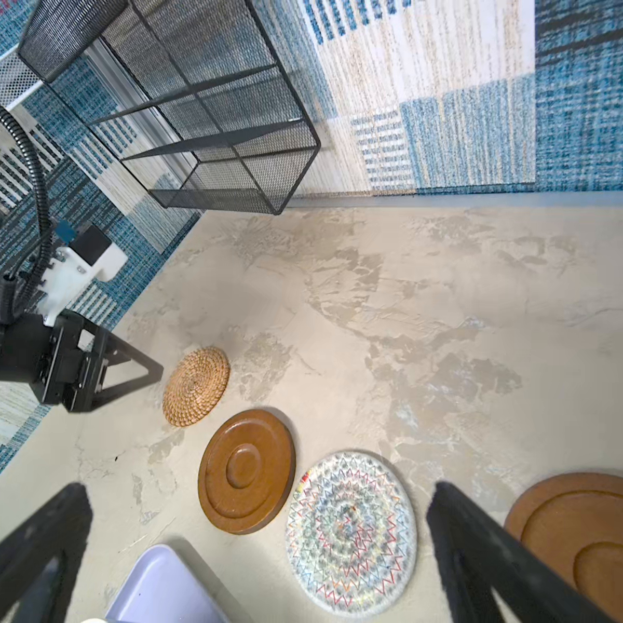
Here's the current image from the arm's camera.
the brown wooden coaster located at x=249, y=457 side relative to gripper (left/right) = left
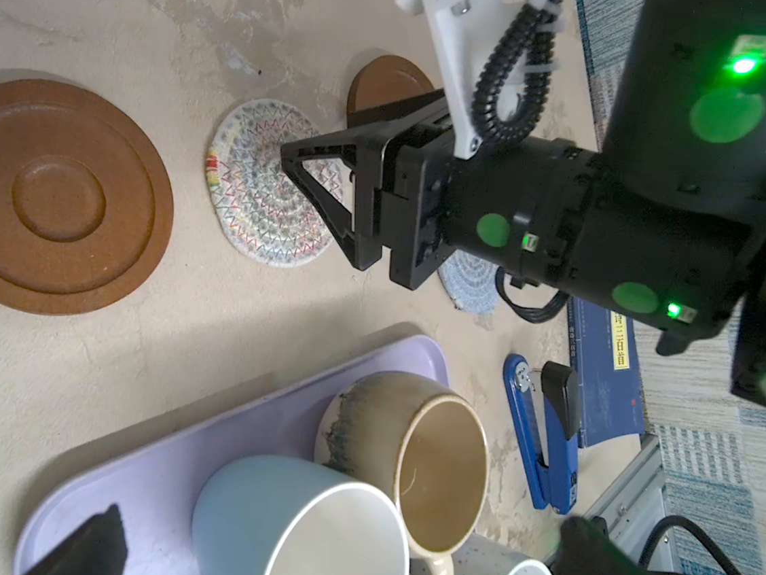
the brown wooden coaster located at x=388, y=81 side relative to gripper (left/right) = right
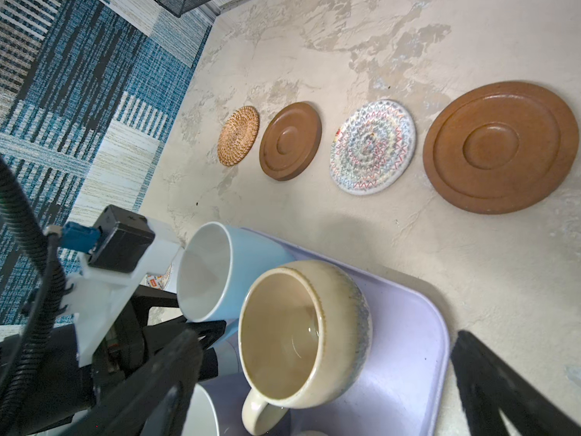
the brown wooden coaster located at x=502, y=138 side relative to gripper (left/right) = right
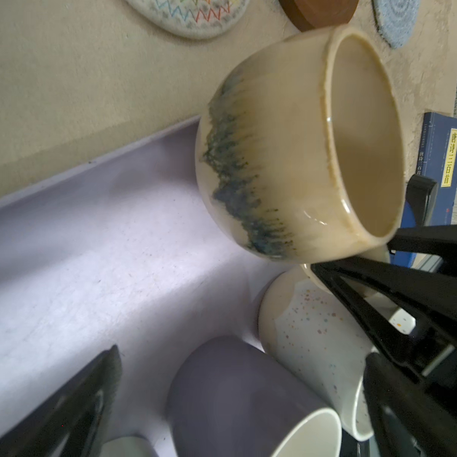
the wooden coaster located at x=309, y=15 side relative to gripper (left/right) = right
